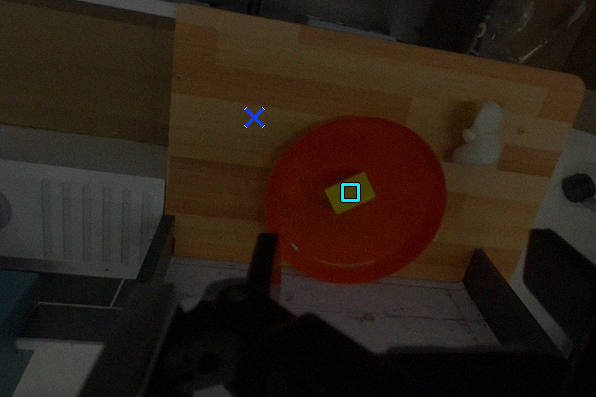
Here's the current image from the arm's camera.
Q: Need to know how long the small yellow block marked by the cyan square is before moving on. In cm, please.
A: 4.4
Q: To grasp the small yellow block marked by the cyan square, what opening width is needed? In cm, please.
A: 3.0
